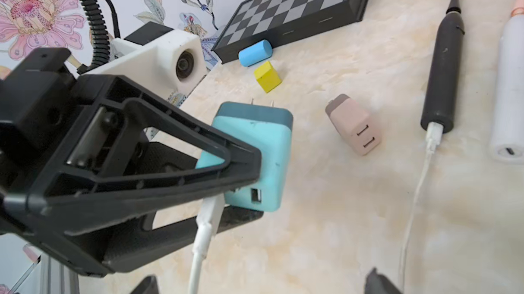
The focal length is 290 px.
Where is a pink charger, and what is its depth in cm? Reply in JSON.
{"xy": [352, 120], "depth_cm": 26.6}
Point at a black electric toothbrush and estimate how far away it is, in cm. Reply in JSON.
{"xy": [441, 92], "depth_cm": 25.2}
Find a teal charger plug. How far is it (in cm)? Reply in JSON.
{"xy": [260, 126], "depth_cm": 14.0}
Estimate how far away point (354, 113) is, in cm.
26.9
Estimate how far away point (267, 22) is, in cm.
52.6
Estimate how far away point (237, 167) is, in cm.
12.7
